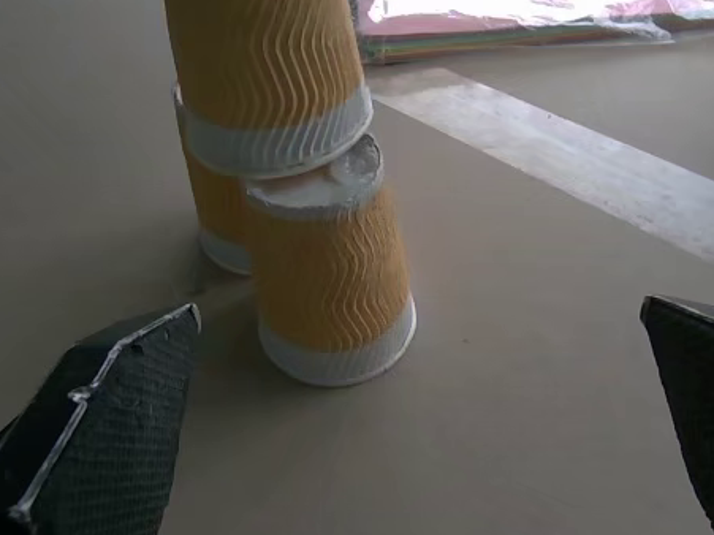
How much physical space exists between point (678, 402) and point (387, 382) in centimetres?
15.6

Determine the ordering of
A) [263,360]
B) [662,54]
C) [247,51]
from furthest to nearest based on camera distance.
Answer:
[662,54]
[263,360]
[247,51]

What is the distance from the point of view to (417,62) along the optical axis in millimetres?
408

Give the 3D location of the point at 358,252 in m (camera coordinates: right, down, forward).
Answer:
(0.001, -0.005, 0.207)

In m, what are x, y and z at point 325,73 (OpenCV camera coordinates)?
(-0.009, -0.058, 0.186)

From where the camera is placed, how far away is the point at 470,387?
235mm

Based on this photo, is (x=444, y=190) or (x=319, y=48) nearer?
(x=319, y=48)

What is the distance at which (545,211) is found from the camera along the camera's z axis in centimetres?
29.4

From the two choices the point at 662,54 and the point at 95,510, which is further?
the point at 662,54

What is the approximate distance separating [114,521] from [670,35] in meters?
0.44

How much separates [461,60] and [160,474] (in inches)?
14.57

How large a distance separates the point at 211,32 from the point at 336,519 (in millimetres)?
157

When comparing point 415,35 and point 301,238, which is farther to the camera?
point 415,35

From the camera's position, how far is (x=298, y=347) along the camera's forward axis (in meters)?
0.23

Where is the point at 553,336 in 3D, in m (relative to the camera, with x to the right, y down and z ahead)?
(0.078, 0.027, 0.246)

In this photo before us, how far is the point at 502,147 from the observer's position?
0.33 meters

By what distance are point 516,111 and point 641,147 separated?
0.07 meters

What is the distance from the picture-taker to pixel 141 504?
0.08 meters

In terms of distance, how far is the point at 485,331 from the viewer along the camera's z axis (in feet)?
0.82

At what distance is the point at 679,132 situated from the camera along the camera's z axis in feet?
1.05

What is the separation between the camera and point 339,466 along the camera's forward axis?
0.722ft

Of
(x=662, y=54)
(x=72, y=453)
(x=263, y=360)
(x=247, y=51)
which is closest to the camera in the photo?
(x=72, y=453)

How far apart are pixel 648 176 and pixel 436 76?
15.1 cm
